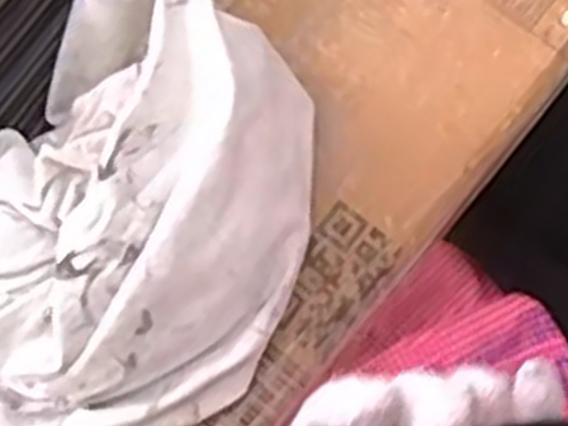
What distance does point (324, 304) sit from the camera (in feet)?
1.247

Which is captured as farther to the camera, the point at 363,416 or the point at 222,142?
the point at 222,142

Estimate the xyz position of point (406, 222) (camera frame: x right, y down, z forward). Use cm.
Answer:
(4.5, 0.3, 38.8)

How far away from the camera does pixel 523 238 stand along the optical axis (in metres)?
0.479

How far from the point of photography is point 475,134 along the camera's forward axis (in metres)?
0.397

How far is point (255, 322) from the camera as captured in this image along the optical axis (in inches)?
14.13

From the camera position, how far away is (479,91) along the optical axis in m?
0.400

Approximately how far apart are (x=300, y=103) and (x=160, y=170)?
0.064 meters

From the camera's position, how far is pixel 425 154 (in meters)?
0.394

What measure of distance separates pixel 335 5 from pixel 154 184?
12.0 centimetres

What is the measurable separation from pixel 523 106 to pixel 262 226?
0.391 feet

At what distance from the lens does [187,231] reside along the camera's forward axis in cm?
33.7

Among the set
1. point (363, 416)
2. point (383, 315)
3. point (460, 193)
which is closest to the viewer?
point (363, 416)

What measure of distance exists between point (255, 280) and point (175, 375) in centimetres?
4.4

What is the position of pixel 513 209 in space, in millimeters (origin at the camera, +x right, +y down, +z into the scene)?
(104, -2, 479)

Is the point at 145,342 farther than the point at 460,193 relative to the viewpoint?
No

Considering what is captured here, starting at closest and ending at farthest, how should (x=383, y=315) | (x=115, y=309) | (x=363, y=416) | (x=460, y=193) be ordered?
(x=363, y=416) < (x=115, y=309) < (x=460, y=193) < (x=383, y=315)

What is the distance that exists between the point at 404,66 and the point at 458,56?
0.069 ft

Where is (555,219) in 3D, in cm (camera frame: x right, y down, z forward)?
(12.1, 0.2, 47.3)

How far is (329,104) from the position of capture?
401 mm

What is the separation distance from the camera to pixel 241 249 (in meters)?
0.348

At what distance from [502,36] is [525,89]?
2.3 cm

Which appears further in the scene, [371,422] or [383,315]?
[383,315]
